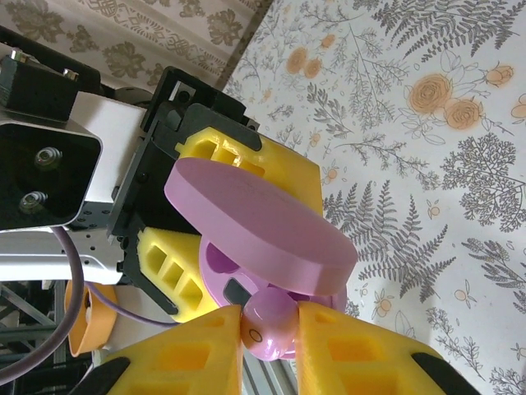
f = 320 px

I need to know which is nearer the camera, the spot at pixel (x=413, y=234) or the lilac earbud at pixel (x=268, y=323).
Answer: the lilac earbud at pixel (x=268, y=323)
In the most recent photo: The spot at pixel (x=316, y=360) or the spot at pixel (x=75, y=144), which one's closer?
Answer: the spot at pixel (x=316, y=360)
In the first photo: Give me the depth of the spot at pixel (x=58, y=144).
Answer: 115 millimetres
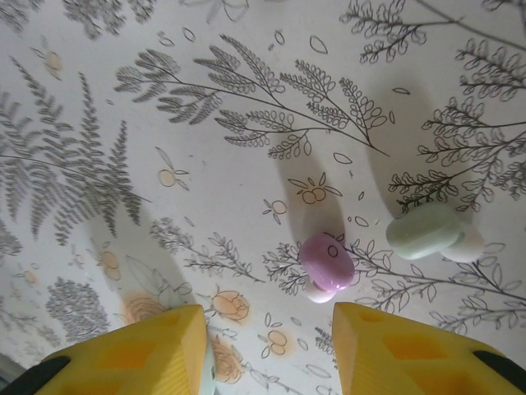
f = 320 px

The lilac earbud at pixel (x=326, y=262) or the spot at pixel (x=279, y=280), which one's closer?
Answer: the lilac earbud at pixel (x=326, y=262)
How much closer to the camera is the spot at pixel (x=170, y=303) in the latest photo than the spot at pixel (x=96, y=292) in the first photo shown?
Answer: 250 millimetres
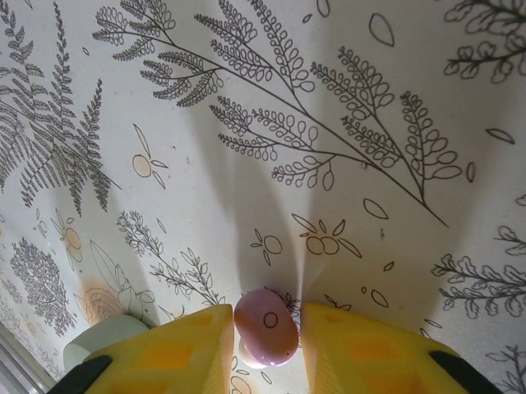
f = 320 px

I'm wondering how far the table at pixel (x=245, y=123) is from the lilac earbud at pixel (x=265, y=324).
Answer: 54 millimetres
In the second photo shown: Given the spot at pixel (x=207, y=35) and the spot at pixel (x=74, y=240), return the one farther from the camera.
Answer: the spot at pixel (x=74, y=240)
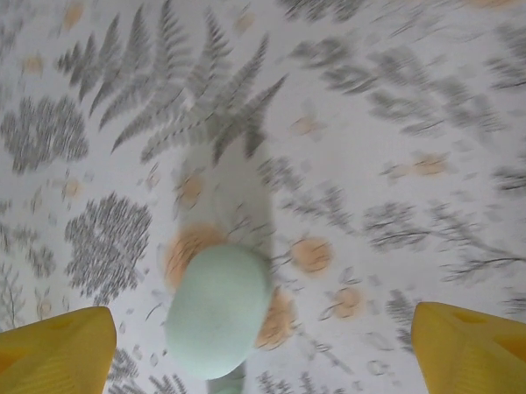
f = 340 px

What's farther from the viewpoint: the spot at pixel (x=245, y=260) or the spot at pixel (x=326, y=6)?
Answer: the spot at pixel (x=326, y=6)
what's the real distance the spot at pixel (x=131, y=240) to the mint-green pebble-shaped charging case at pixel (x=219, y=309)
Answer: 74 millimetres
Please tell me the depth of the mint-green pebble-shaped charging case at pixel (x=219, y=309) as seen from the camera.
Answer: 149 millimetres
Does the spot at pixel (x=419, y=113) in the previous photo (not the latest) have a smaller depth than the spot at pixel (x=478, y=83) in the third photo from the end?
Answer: yep
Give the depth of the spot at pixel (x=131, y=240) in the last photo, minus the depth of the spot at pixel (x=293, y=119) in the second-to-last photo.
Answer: 116 millimetres
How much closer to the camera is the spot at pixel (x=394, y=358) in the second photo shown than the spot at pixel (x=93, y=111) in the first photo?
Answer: 81 millimetres
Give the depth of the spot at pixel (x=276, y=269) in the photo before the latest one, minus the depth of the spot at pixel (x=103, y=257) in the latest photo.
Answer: -102 millimetres
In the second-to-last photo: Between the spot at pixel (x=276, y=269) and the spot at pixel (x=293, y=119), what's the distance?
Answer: 43 millimetres
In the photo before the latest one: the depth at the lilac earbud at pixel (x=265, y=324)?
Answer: 86 millimetres
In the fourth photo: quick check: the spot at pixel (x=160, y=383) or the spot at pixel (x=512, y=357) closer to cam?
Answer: the spot at pixel (x=512, y=357)
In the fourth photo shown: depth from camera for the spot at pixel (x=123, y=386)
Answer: 180 millimetres
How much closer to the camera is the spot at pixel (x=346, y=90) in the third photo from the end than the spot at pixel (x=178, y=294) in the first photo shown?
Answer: 28 millimetres
